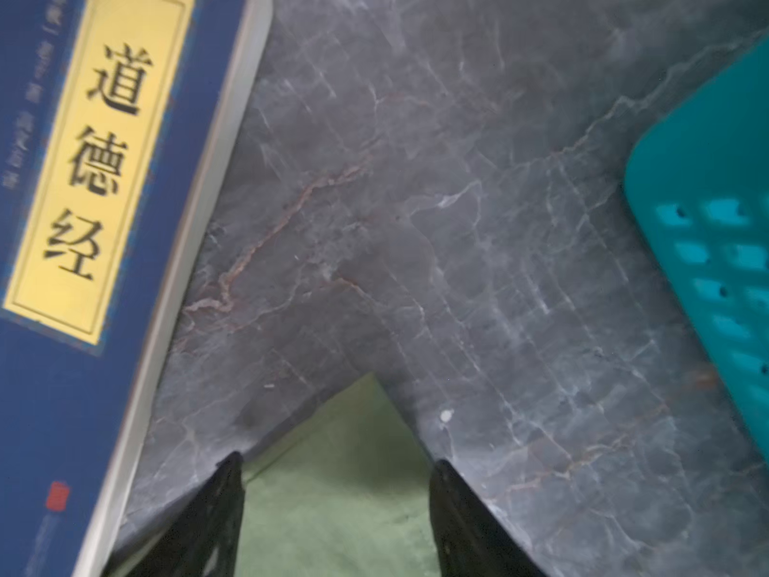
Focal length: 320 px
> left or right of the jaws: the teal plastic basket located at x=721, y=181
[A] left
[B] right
B
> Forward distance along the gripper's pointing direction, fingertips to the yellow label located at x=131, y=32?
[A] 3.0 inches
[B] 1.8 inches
B
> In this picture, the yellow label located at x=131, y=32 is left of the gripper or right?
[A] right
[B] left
B
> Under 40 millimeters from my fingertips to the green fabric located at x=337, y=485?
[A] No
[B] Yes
B
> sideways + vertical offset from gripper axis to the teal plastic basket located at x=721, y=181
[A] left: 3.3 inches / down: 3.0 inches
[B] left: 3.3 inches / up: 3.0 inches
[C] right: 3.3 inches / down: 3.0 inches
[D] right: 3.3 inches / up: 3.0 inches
D
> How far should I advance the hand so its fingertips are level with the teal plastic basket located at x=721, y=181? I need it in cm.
0.9 centimeters
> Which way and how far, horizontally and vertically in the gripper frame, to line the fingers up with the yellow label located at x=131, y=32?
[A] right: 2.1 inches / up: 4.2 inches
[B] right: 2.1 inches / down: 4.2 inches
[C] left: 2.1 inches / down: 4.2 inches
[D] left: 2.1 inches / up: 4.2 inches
D
